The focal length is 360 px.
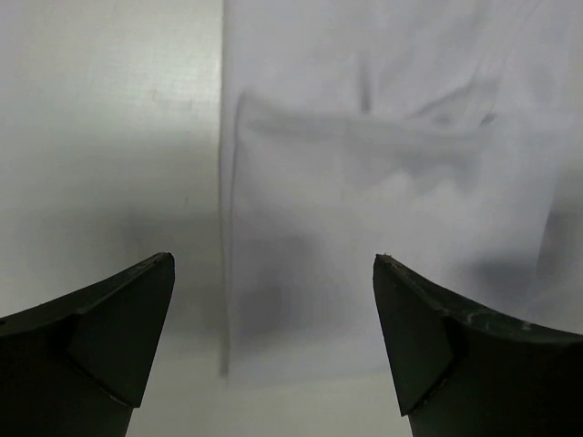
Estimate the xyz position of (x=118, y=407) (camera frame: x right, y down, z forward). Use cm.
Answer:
(-4.8, 5.4, 10.3)

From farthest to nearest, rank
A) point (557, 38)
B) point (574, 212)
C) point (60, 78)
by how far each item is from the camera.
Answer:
1. point (574, 212)
2. point (557, 38)
3. point (60, 78)

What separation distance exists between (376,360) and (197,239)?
0.540 ft

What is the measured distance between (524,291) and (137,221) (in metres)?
0.301

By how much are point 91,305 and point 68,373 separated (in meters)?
0.017

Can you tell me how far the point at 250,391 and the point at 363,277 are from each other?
0.113 m

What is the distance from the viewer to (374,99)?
0.221 meters

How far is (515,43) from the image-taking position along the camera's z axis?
0.236 m

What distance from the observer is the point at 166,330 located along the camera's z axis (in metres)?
0.224

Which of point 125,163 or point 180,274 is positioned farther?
point 180,274

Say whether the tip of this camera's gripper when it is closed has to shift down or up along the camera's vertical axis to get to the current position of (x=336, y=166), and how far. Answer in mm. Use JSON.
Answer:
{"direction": "up", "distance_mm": 52}

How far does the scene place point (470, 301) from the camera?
0.092 m

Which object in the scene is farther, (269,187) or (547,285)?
(547,285)

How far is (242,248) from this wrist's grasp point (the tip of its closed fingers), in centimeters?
7.7

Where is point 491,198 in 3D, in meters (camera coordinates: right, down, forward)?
(0.152, -0.017, 0.261)

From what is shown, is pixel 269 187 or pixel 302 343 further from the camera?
pixel 302 343

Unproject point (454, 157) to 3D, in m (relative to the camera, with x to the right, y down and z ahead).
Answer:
(0.117, -0.045, 0.245)

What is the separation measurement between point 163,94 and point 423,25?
161mm

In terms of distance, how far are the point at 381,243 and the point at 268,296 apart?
8.5cm

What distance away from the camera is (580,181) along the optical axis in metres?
0.279

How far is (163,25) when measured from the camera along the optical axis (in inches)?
7.25

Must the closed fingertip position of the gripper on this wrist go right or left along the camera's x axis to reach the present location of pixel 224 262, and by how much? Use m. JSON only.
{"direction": "left", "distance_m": 0.032}

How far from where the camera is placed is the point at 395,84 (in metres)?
0.222

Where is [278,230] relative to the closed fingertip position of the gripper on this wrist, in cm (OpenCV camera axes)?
(0.1, -1.1, 7.7)

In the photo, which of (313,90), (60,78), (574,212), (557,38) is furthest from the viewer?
(574,212)

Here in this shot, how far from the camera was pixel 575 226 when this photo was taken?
0.947ft

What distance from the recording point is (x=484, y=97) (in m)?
0.240
